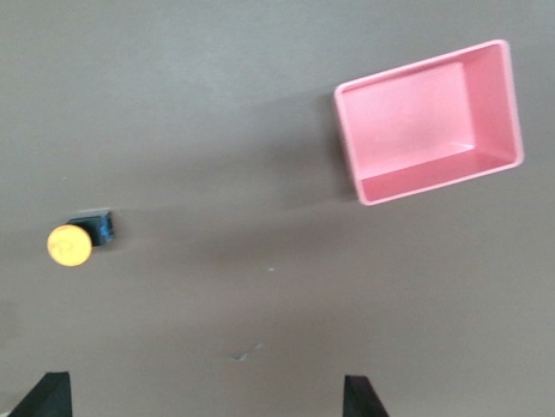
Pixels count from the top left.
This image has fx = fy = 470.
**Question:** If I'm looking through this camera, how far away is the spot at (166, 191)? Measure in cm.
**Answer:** 48

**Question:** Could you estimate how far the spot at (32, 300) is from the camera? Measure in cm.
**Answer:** 49

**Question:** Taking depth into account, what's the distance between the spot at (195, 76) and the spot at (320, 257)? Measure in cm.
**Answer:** 23

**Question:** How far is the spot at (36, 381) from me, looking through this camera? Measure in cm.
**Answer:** 51

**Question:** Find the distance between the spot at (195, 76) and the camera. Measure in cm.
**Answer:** 45

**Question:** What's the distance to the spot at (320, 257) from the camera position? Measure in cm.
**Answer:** 50

